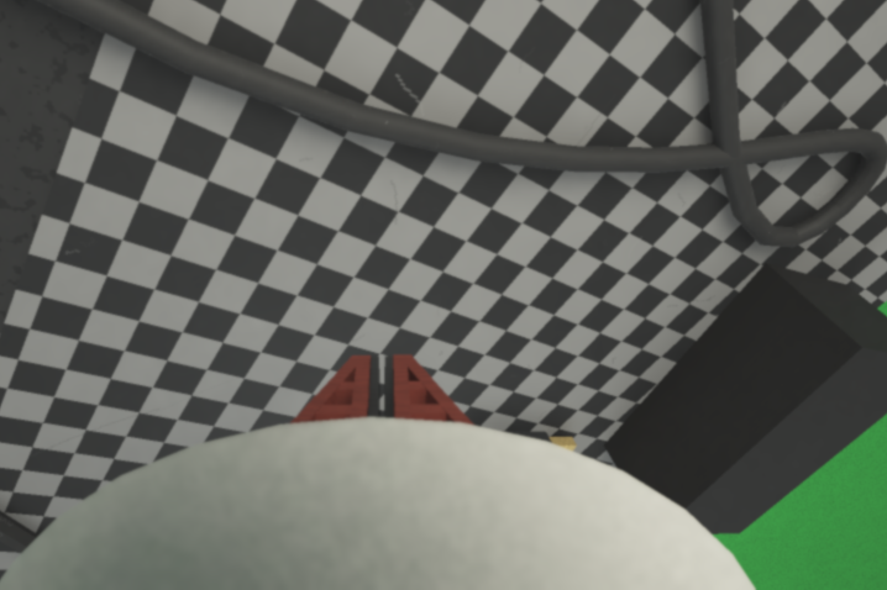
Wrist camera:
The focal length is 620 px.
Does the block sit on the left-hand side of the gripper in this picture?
No
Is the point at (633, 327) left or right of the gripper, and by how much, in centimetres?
8.9 cm to the right
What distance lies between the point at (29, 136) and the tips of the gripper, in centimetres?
Around 9.2 cm
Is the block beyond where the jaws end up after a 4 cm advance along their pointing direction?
Yes
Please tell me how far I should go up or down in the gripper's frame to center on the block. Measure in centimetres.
4.9 cm down
